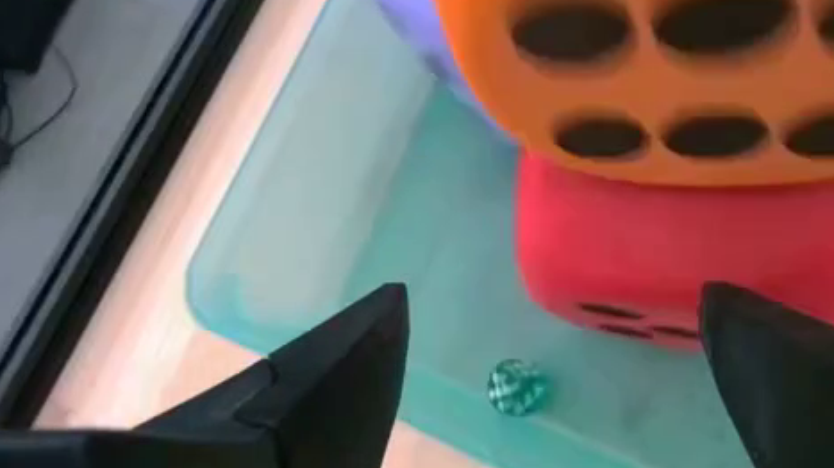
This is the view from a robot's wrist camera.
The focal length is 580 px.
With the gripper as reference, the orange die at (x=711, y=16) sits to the right.
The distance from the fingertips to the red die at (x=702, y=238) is 3 cm.
